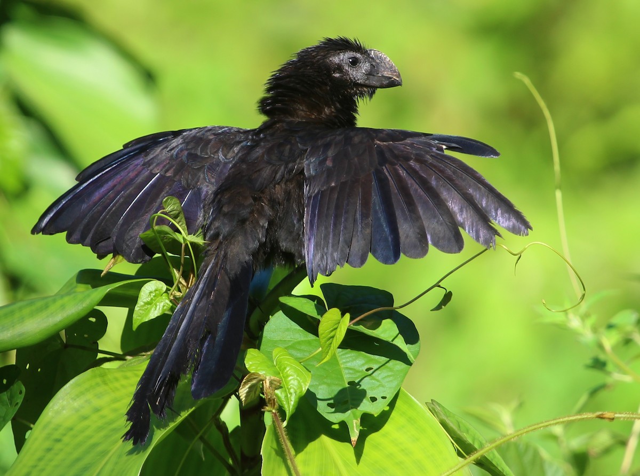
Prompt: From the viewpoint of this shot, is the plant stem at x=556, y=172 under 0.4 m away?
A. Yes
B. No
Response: B.

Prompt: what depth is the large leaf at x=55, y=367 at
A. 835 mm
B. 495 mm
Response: A.

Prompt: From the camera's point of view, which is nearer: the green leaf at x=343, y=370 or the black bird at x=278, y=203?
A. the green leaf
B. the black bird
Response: A.

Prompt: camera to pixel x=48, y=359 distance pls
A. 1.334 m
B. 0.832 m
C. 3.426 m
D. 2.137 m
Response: B.

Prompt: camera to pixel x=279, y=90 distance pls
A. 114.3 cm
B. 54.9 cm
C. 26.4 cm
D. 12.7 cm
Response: A.

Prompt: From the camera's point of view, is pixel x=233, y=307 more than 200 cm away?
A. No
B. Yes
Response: A.

